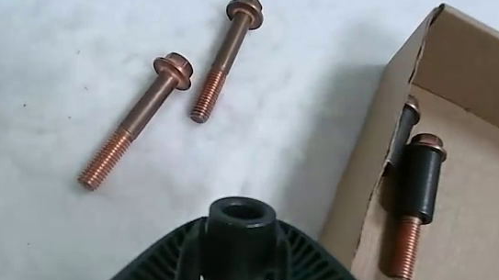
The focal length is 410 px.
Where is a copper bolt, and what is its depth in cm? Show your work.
Pixel: (173, 69)
Endpoints: (80, 174), (185, 59)
Size in the image = sqrt((185 - 80)^2 + (174 - 59)^2) = 156 px
Actual size: about 7.3 cm
Depth = focal length * actual size / size in the image = 410 * 7.3 / 156 = 19.2 cm
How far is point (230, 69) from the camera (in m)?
0.218
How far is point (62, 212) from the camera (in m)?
0.179
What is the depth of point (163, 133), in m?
0.203
